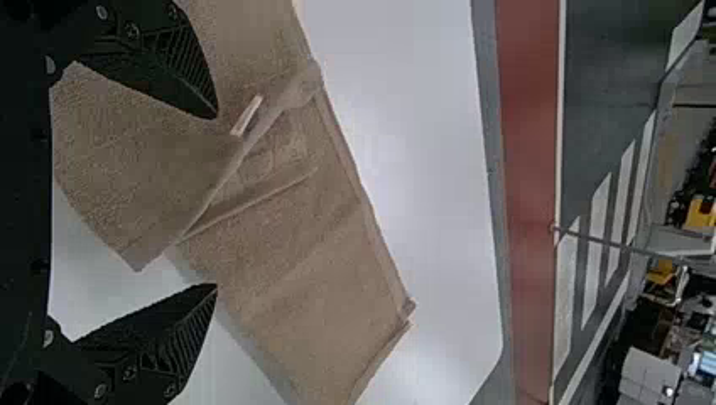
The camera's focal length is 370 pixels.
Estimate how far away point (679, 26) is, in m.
4.836
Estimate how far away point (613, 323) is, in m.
5.927
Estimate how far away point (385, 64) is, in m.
0.353
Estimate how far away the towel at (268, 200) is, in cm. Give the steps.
True size ≈ 19.4 cm
Opposite edges: (123, 259), (353, 166)
Apparent size = √((353 - 123)² + (259 - 166)²) = 248 px
Depth = focal length · true size / apparent size = 370 · 19.4 / 248 = 28.9 cm
